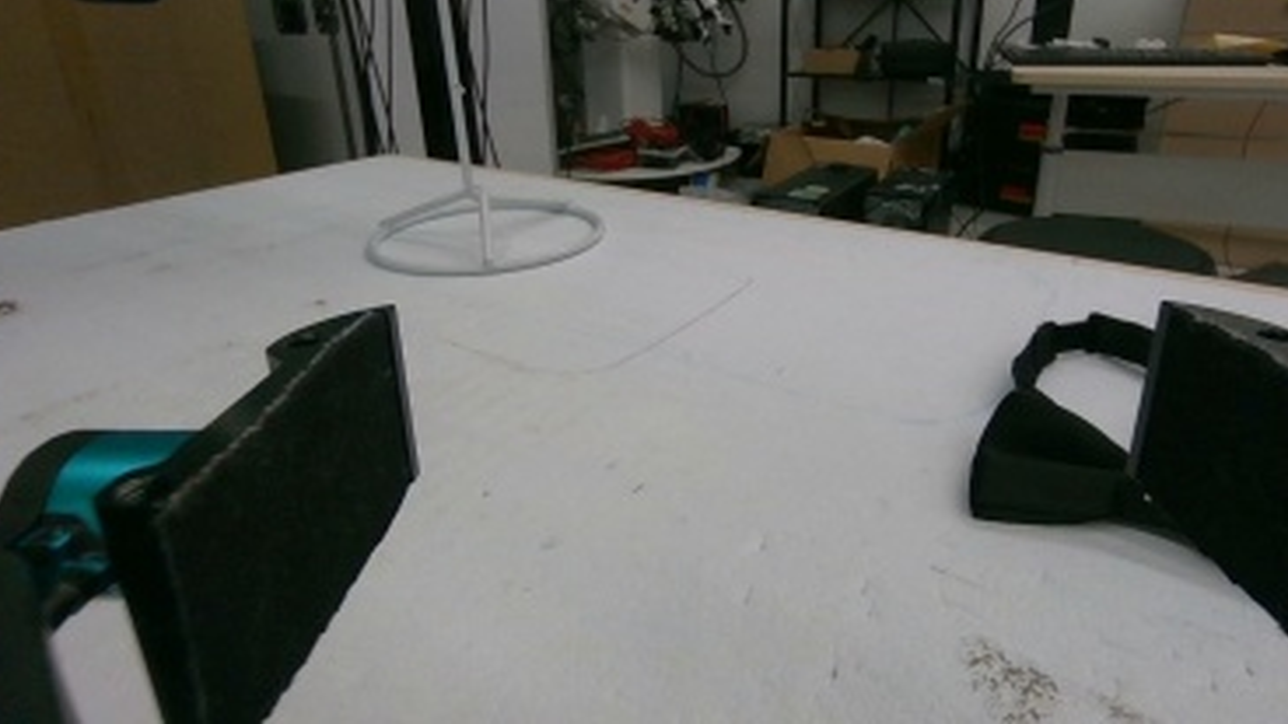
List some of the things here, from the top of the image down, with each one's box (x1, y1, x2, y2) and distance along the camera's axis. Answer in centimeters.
- black keyboard: [1001, 45, 1270, 66]; 145.0 cm
- cardboard box: [802, 49, 864, 77]; 297.2 cm
- cardboard box: [763, 105, 959, 185]; 256.6 cm
- white wire stand: [364, 161, 606, 276]; 43.4 cm
- black chair: [980, 213, 1218, 276]; 112.2 cm

